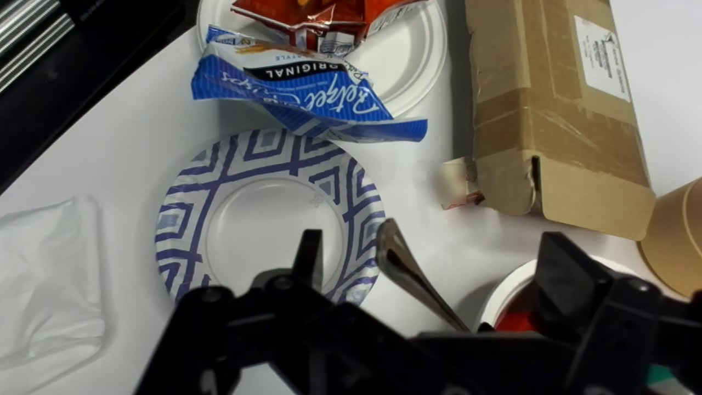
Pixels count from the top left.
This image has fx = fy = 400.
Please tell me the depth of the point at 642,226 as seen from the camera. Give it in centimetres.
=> 29.5 cm.
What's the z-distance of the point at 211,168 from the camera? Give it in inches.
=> 11.0 in.
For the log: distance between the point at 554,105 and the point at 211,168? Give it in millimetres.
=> 248 mm.
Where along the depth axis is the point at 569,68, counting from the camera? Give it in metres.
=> 0.316 m.
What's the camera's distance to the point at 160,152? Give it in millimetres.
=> 310 mm.
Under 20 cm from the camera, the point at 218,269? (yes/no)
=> No.
